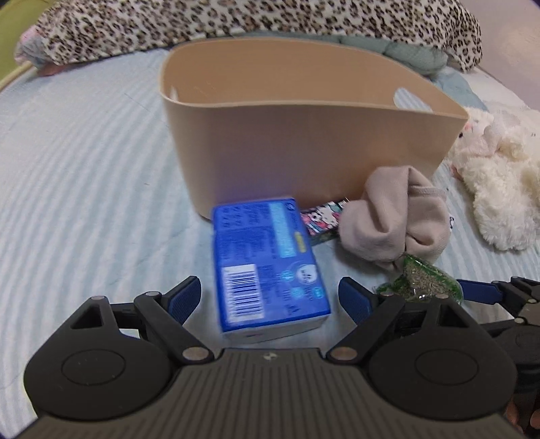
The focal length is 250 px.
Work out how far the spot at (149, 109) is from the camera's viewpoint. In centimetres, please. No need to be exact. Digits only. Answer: 31
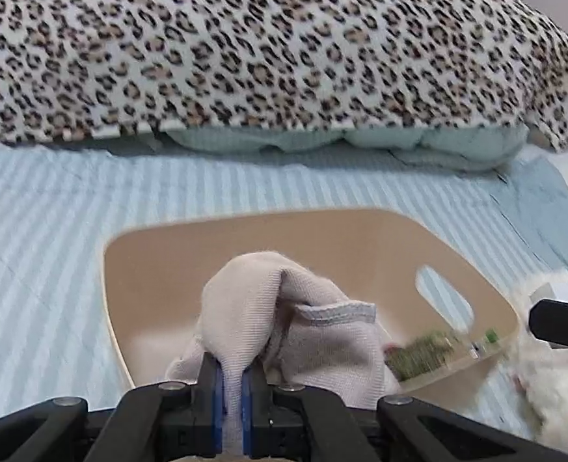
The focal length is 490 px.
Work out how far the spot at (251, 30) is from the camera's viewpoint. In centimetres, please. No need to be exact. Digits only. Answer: 64
